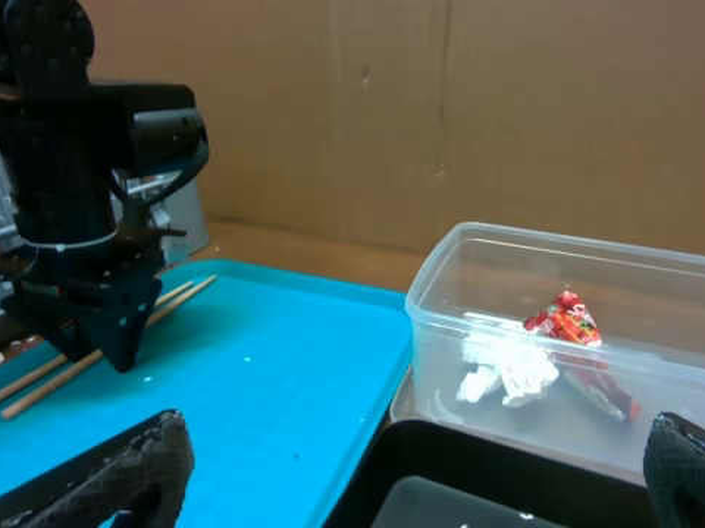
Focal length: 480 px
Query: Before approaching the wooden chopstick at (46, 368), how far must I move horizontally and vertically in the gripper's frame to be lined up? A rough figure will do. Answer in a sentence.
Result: The in-plane displacement from the gripper axis to the wooden chopstick at (46, 368) amounts to 304 millimetres to the left and 169 millimetres down.
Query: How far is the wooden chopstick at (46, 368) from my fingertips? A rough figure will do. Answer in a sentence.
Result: The distance separating the wooden chopstick at (46, 368) from the fingertips is 423 millimetres.
